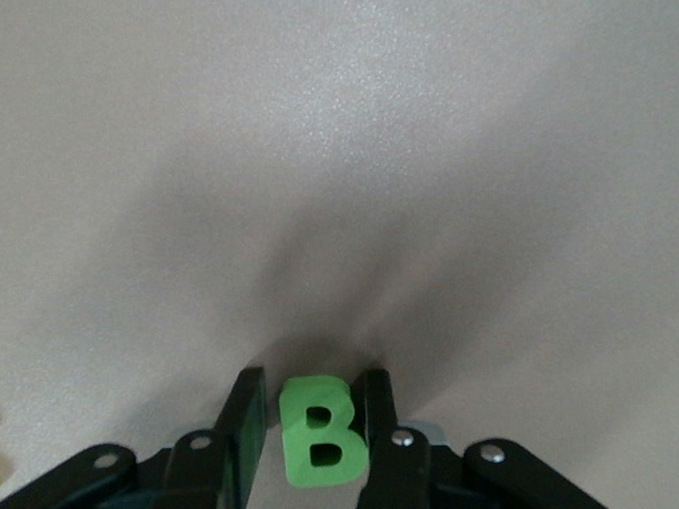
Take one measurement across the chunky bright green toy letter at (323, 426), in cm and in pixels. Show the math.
Physical size ≈ 3.2 cm
Opposite edges: (318, 377), (329, 485)
Apparent size = √((329 - 318)² + (485 - 377)²) = 109 px
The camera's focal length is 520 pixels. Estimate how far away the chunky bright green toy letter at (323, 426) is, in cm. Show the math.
Depth = focal length · physical size / apparent size = 520 · 3.2 / 109 = 15.3 cm
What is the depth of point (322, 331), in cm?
15.5
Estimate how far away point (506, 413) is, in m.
0.157
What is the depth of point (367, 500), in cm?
8.9
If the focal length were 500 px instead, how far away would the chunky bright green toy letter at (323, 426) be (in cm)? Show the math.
Depth = focal length · physical size / apparent size = 500 · 3.2 / 109 = 14.7 cm
